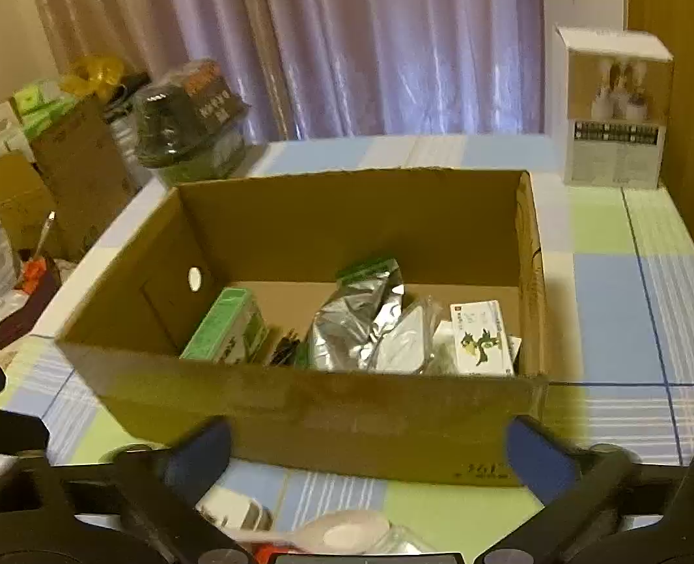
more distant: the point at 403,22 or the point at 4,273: The point at 403,22
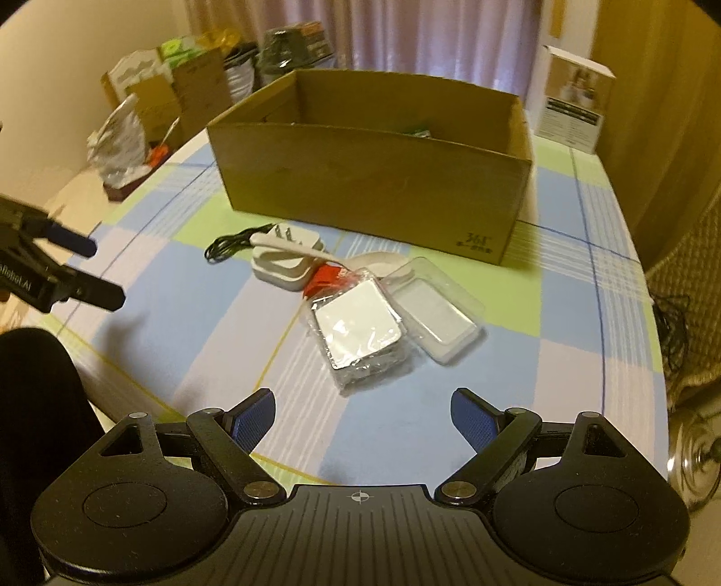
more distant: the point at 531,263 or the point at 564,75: The point at 564,75
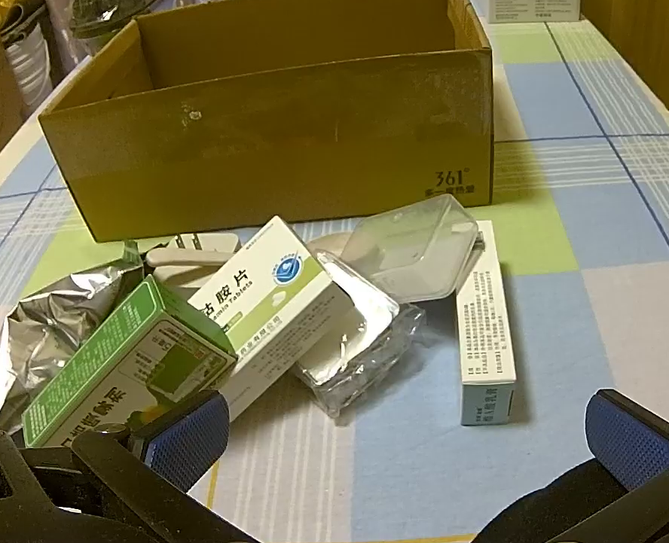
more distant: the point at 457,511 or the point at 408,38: The point at 408,38
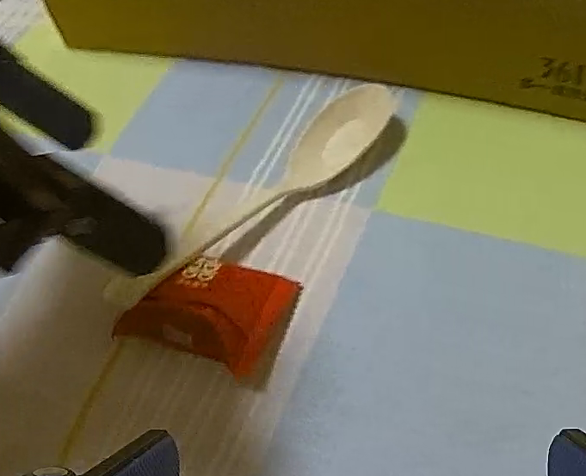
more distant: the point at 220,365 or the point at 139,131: The point at 139,131
